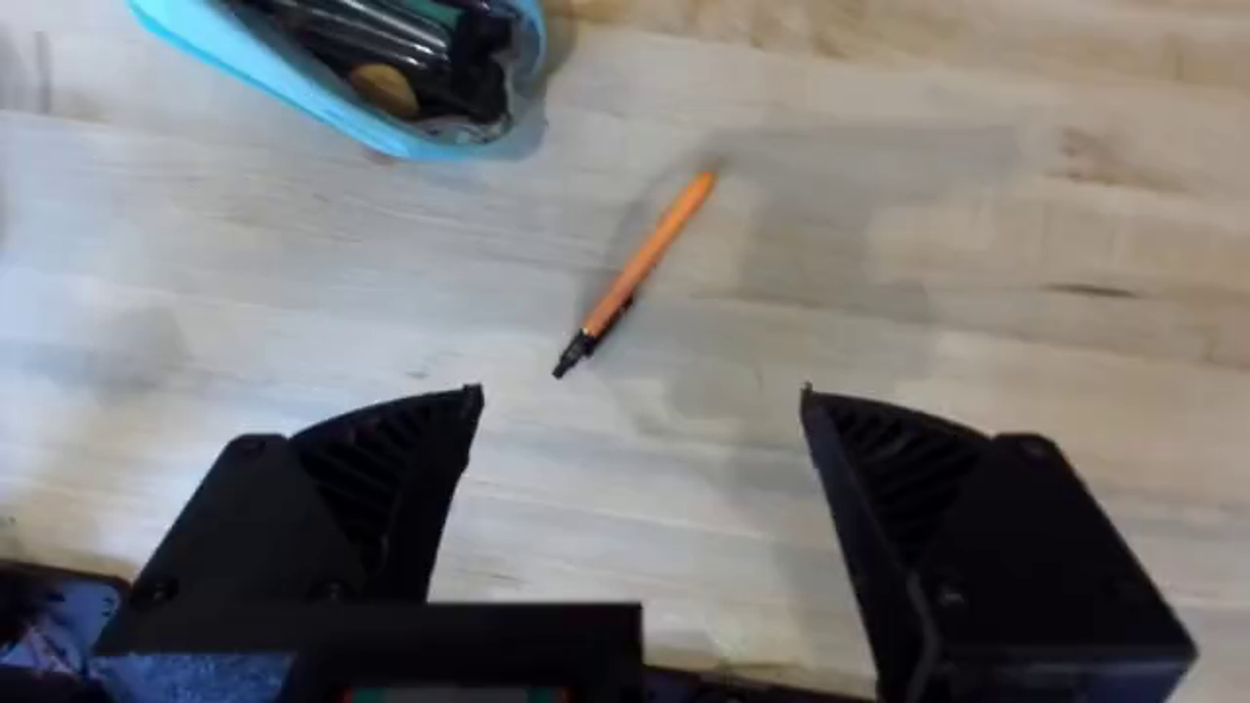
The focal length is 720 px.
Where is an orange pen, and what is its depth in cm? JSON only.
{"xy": [635, 272], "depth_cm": 40.1}
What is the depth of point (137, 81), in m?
0.404
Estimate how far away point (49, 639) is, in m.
0.468
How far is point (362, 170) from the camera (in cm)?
40.7
